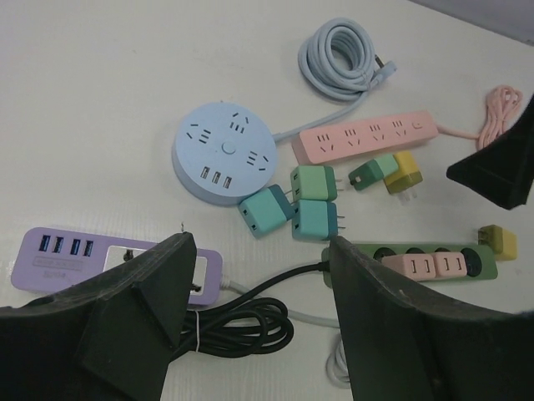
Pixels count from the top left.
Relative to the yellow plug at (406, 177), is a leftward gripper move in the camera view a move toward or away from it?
away from
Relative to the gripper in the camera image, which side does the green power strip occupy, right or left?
right
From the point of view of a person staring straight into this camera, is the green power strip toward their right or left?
left
